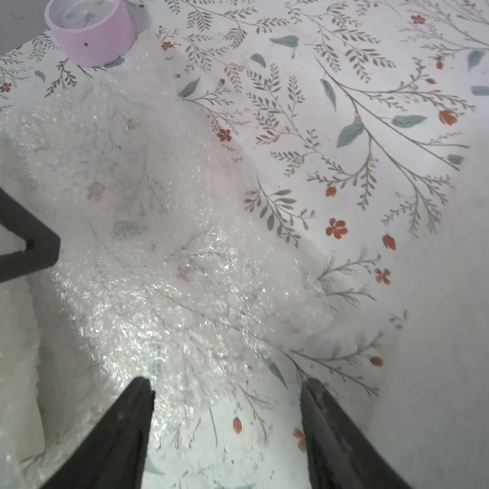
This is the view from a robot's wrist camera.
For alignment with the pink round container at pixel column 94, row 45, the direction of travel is left.
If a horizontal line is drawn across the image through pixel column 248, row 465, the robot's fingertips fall above it.
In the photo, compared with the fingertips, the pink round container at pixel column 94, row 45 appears higher.
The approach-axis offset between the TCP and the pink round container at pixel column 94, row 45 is 27.6 cm.
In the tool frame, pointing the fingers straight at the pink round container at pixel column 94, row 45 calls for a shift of 14.0 cm left and 13.0 cm up.
